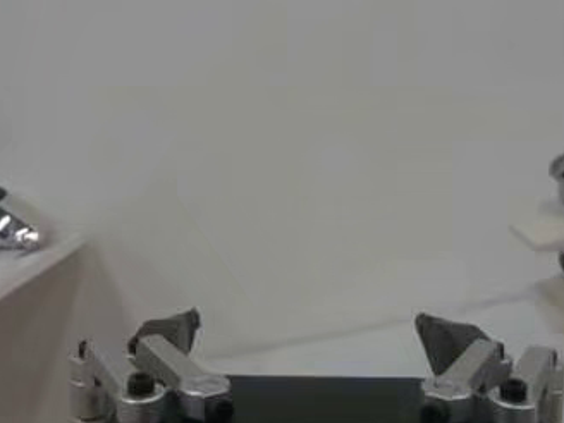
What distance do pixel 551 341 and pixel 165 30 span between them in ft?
1.885

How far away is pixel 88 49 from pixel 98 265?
0.283 metres

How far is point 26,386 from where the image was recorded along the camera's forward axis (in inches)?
32.00

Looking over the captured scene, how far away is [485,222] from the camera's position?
71.8 centimetres

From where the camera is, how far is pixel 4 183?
750 mm

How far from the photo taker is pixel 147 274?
2.507ft

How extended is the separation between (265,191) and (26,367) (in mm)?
424

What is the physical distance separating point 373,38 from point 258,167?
21.5 centimetres

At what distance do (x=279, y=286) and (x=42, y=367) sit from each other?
357 millimetres

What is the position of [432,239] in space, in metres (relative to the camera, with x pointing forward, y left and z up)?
(0.727, -0.194, -0.036)

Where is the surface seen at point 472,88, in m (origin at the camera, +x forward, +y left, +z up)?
(0.687, -0.235, 0.152)

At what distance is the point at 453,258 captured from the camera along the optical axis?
0.730 m

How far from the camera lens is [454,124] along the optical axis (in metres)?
0.697

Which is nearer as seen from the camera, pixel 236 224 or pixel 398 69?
pixel 398 69

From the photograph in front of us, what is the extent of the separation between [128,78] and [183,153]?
0.118 m

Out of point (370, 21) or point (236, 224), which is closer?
point (370, 21)

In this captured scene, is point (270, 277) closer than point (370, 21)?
No

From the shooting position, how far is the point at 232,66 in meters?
0.701

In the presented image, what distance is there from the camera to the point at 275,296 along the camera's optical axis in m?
0.758

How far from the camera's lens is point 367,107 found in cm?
70.0

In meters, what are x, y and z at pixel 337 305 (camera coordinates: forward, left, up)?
(0.753, -0.074, -0.123)
